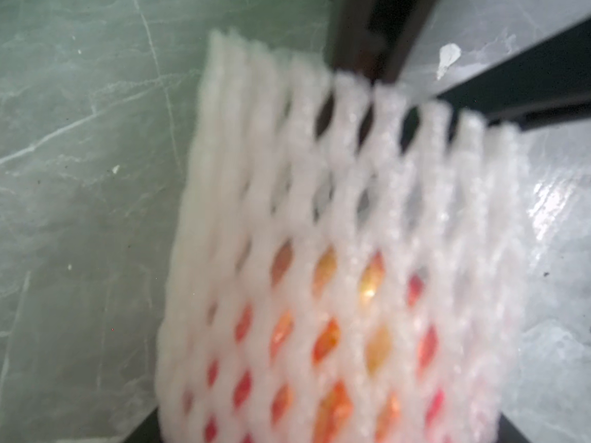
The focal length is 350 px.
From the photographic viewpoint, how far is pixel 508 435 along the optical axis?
2.89 inches

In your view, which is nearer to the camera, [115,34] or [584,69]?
[584,69]

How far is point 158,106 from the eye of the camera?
0.436 ft

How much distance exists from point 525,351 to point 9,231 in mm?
185

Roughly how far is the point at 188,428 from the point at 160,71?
115mm

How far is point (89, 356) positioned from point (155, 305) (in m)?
0.03

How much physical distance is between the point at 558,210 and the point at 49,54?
0.639ft

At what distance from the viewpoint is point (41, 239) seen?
13.4 centimetres

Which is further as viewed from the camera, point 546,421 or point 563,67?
point 546,421

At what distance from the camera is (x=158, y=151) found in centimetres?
13.1

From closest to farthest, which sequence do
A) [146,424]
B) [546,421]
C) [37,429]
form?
1. [146,424]
2. [546,421]
3. [37,429]

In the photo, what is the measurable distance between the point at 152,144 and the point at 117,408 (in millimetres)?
87

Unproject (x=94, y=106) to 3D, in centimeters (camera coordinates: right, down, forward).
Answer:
(-7.5, -4.1, 13.6)

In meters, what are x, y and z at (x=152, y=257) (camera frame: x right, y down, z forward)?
(-0.050, 0.012, 0.128)

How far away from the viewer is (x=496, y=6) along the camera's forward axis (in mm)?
118

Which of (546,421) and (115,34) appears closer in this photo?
(546,421)

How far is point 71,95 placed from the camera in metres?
0.14

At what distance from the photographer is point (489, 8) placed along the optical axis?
0.390 feet

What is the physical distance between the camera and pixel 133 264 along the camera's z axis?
0.424ft

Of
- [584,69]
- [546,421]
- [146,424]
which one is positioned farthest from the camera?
[546,421]

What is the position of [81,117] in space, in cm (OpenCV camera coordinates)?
(-7.9, -3.7, 13.6)

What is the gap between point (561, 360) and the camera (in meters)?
0.11

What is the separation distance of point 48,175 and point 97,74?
40mm
